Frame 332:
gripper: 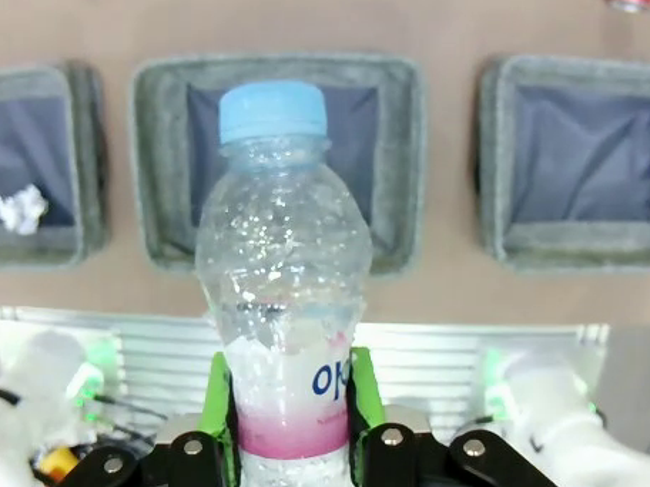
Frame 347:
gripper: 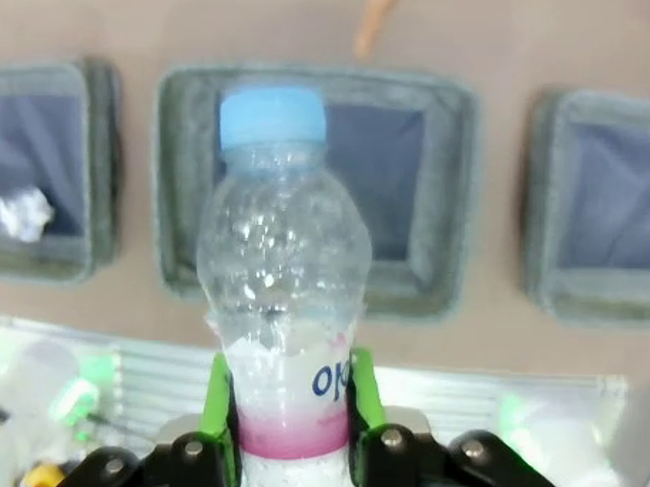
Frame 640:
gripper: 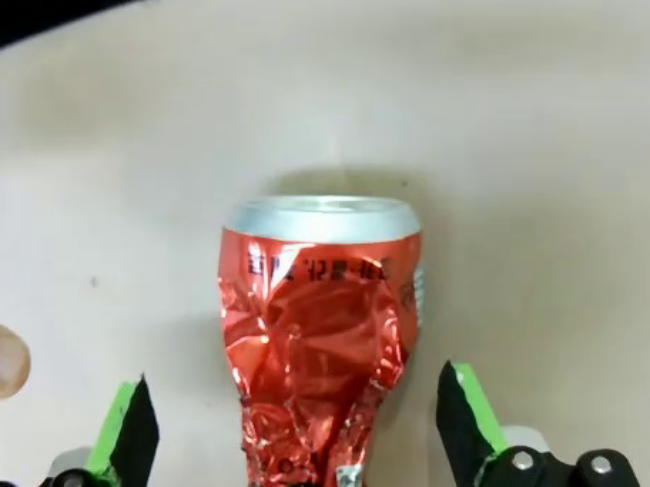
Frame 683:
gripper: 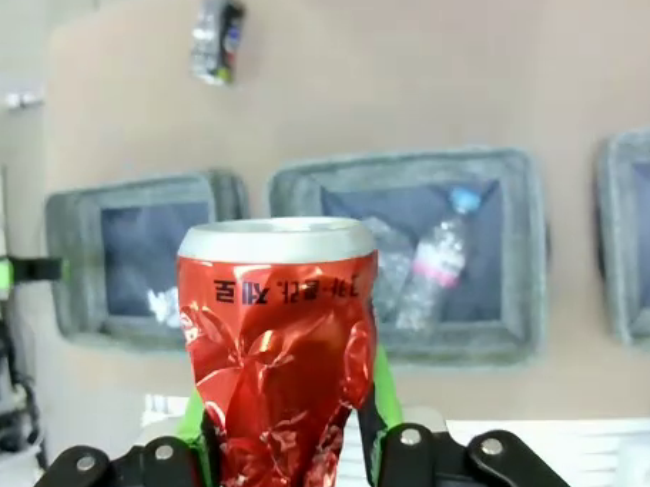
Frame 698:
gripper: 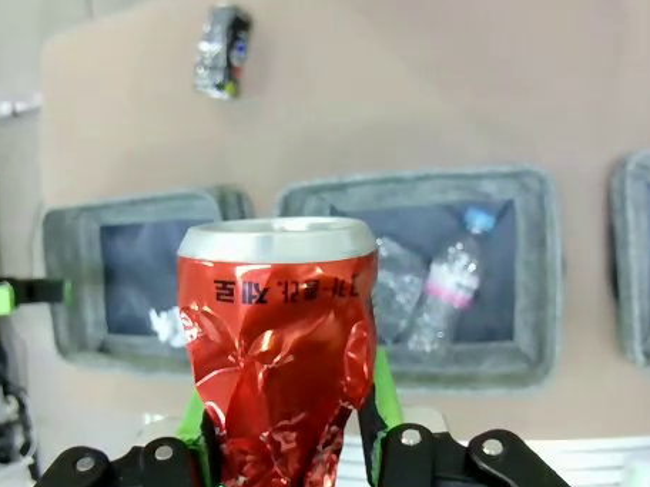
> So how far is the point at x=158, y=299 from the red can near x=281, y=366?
around 610 mm
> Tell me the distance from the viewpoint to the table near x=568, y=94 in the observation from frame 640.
around 141 mm
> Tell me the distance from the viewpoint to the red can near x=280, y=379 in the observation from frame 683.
around 113 mm
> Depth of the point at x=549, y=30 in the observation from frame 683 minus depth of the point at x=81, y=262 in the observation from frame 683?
around -204 mm
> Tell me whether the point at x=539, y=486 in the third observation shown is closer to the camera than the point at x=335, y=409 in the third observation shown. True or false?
true
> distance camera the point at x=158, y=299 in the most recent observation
around 680 mm
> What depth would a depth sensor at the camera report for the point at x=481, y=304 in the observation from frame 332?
around 619 mm
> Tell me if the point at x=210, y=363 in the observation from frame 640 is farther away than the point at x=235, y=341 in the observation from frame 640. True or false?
true
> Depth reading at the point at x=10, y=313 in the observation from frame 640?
around 189 mm
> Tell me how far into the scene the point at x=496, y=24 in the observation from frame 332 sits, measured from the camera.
around 523 mm
